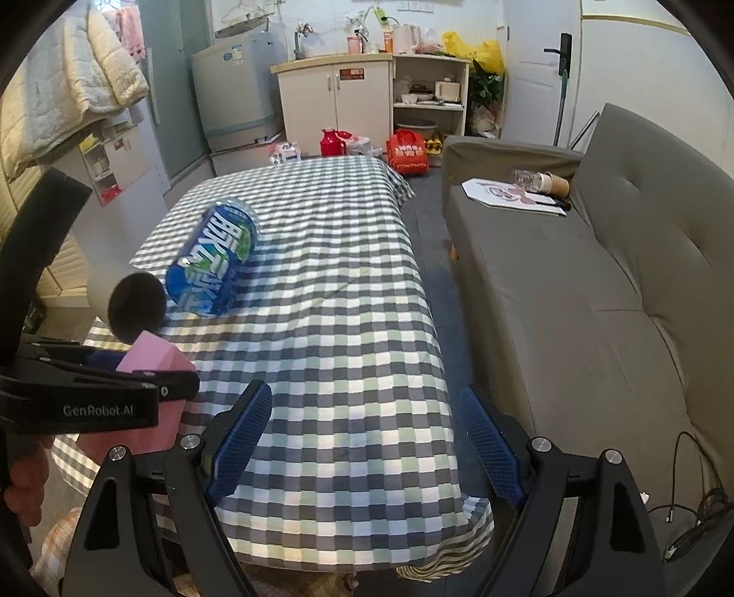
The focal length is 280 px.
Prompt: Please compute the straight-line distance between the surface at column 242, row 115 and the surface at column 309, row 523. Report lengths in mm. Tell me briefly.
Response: Best guess: 2008 mm.

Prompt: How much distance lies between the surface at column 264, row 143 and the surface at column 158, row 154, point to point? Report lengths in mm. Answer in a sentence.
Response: That's roughly 709 mm.

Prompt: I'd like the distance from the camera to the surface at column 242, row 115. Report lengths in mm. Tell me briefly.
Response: Somewhere near 1380 mm.

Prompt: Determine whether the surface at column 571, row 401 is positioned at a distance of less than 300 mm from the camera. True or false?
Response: False

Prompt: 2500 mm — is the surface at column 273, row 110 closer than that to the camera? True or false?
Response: True

